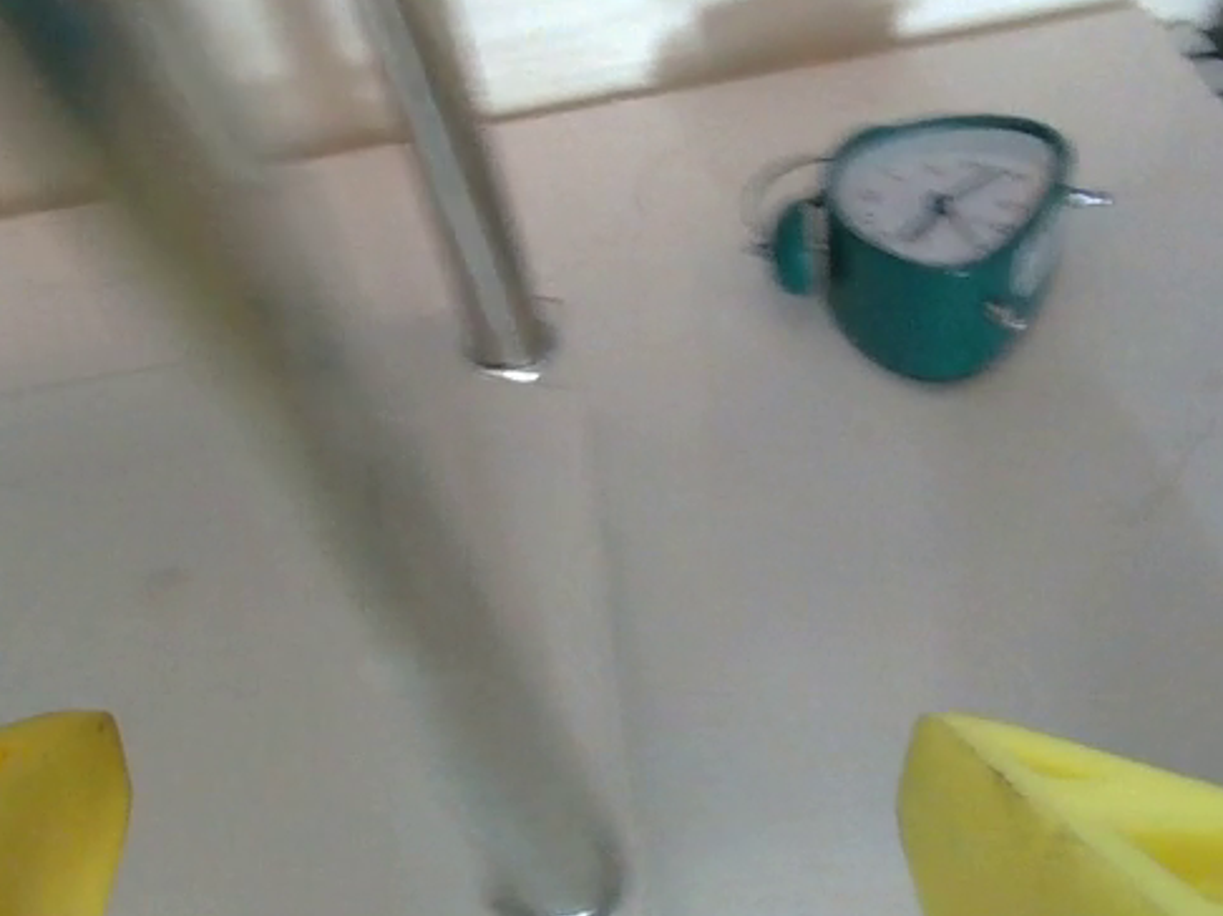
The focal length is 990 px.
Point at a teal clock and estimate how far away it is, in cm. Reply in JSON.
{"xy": [934, 220], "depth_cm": 33.7}
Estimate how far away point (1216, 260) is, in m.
0.367
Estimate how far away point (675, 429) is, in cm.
37.1
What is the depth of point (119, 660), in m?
0.286
